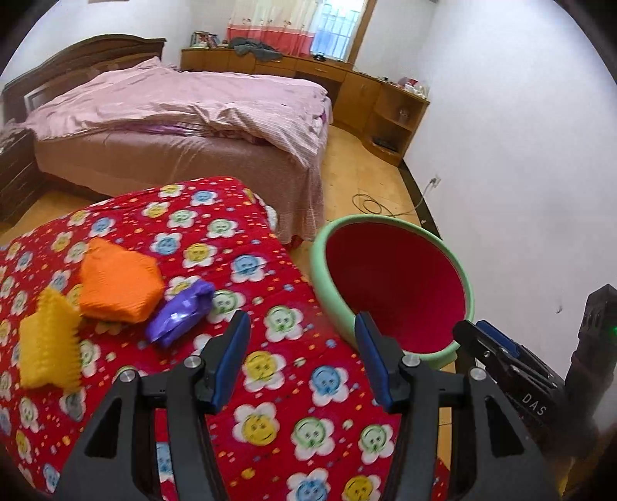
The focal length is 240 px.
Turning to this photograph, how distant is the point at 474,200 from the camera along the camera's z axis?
1.034 m

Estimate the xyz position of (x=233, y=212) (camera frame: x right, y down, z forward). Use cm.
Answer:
(-10.0, -5.9, 31.3)

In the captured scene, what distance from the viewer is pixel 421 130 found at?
5.976 feet

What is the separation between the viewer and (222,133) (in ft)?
2.307

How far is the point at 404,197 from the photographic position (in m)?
1.787

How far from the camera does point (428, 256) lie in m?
0.363

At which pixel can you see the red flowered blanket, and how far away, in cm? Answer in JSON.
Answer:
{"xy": [270, 393], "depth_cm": 17.3}

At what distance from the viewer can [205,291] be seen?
0.191 metres

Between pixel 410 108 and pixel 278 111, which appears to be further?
pixel 410 108

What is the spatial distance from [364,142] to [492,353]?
2705mm

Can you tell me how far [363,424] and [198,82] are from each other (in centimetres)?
190.4

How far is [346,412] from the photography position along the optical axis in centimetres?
17.3

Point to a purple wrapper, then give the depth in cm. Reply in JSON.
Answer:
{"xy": [179, 314], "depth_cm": 17.9}

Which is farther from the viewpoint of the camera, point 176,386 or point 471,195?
point 471,195

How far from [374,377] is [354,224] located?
0.297 metres

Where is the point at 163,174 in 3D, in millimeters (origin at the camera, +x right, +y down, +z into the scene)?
(-543, -307, 751)

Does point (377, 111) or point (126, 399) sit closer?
point (126, 399)

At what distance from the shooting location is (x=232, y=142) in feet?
2.328

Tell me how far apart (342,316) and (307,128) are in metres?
0.703
